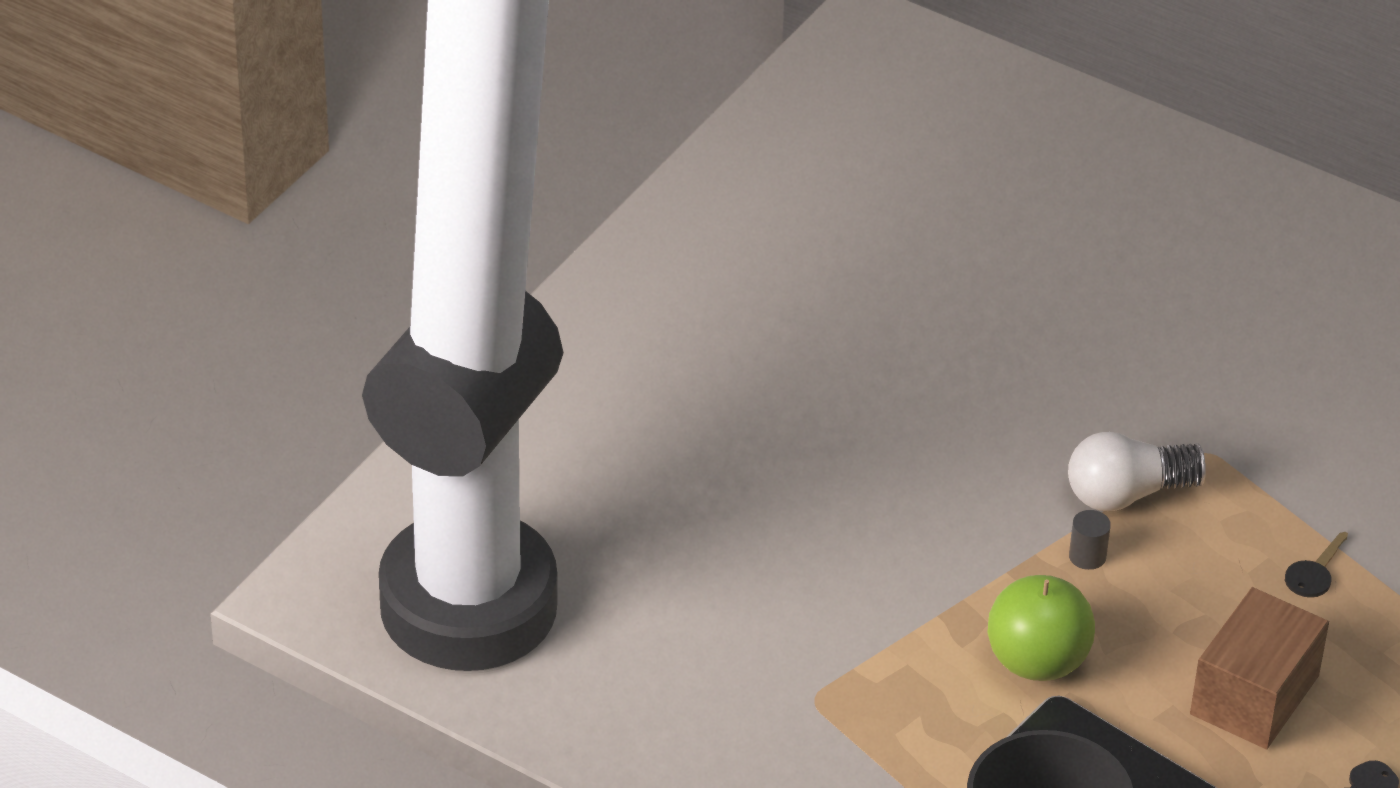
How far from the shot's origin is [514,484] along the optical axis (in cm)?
227.0

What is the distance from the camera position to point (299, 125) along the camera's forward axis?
3764mm

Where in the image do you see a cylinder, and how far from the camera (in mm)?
[1089,539], 2370 mm

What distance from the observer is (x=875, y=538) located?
2403 mm

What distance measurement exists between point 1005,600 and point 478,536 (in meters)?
0.294

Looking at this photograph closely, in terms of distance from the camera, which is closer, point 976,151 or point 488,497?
point 488,497

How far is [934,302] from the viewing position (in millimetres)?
2548

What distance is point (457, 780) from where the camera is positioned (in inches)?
129.64

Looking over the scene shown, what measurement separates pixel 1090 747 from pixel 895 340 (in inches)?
16.69

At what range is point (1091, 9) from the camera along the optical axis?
3.609 meters

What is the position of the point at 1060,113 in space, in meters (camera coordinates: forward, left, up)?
(2.680, -0.232, 0.181)

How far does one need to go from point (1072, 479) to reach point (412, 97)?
1.600 metres

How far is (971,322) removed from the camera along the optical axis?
2536 mm

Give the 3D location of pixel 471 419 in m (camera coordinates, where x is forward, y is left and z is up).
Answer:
(2.179, 0.120, -0.013)

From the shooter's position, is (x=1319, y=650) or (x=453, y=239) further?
(x=1319, y=650)

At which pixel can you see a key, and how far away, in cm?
[1313,572], 238.6 cm

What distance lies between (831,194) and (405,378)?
20.00 inches

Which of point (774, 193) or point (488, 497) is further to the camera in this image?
point (774, 193)

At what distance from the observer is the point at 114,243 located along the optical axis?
373.8 cm
